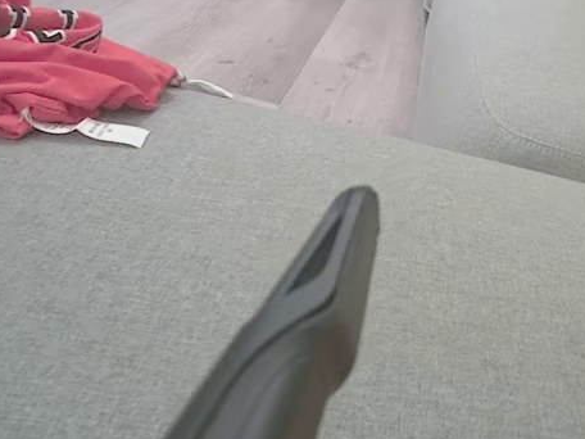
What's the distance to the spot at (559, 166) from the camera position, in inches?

about 23.8 in

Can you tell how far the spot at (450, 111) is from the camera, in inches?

about 28.9 in

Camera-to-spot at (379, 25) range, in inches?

about 74.0 in

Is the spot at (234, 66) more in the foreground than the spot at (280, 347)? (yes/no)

no

